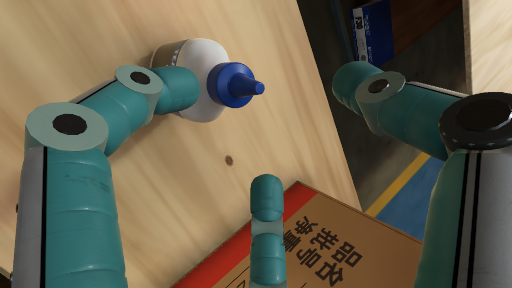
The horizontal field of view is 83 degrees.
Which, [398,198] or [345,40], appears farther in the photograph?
[398,198]

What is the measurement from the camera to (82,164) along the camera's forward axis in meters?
0.065

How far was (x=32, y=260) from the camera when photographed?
5.0 centimetres

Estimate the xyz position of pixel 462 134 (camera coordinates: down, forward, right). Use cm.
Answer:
(-0.2, 6.6, 4.7)

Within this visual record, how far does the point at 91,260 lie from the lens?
0.053 meters

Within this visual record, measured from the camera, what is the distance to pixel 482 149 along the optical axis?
0.063m

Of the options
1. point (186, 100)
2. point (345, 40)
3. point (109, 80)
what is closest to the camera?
point (109, 80)

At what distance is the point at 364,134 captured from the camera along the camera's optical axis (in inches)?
67.88

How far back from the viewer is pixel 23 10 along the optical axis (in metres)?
0.233

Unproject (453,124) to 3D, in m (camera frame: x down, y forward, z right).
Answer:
(-0.005, 0.069, 0.047)

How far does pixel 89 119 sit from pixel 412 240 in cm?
31.5

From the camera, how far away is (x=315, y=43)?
1366 mm

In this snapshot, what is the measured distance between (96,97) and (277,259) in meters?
0.103

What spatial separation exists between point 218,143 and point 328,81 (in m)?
1.227

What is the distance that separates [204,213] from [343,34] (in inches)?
51.06

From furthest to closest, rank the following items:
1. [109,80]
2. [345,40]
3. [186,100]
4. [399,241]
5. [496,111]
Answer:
[345,40] > [399,241] > [186,100] > [109,80] > [496,111]

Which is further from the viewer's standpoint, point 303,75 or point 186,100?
point 303,75

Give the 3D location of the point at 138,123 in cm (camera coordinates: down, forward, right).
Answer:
(-0.7, 9.4, -3.8)

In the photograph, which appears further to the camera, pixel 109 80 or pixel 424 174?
pixel 424 174

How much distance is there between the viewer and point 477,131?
6.5 cm

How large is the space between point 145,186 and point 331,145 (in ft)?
0.955

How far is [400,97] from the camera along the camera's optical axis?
86 millimetres

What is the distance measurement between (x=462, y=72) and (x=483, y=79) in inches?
72.10
